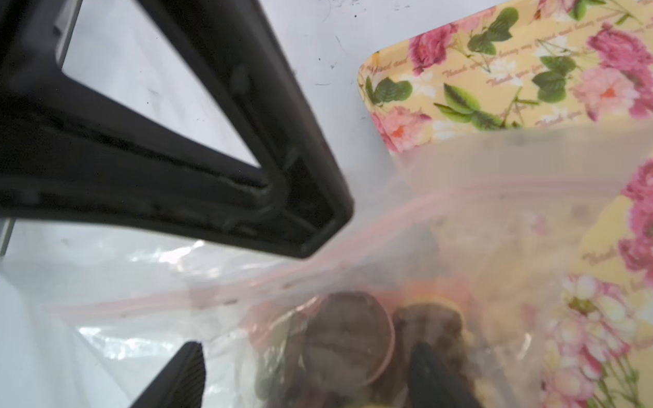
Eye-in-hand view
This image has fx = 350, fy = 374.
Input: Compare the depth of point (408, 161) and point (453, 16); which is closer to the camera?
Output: Point (408, 161).
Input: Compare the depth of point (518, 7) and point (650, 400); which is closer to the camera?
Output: Point (650, 400).
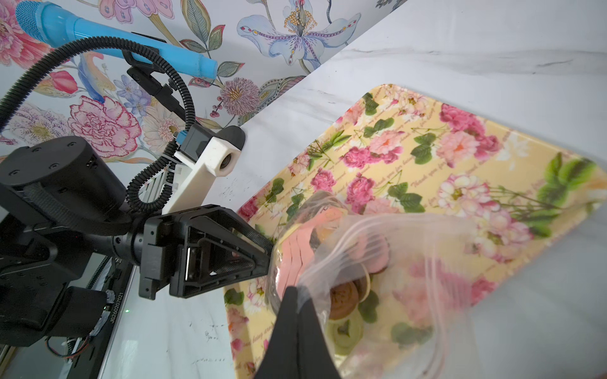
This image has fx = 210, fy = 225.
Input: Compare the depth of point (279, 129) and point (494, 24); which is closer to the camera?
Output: Point (494, 24).
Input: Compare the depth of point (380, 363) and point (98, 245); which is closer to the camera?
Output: Point (380, 363).
